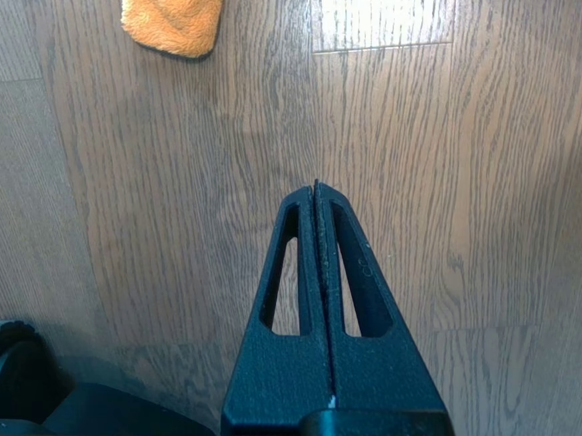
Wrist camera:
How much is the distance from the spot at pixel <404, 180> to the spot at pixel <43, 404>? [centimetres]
47.9 cm.
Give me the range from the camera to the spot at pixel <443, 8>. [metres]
0.379 m.
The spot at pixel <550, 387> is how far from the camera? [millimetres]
551 mm.
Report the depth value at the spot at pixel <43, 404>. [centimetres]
48.1 cm.
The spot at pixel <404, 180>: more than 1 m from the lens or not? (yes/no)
No.
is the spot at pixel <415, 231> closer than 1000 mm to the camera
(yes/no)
Yes.
